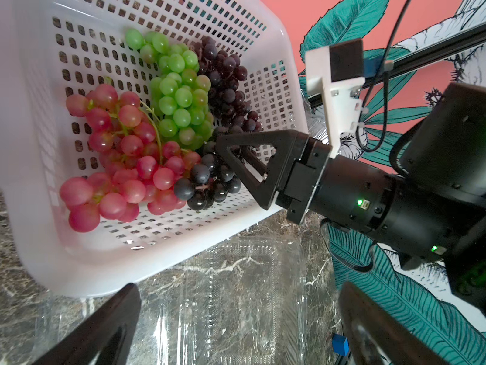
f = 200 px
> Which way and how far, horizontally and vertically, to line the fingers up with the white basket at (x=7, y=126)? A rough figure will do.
Just 10 cm left and 7 cm up.
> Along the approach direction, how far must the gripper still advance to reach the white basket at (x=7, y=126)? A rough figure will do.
It's 3 cm.
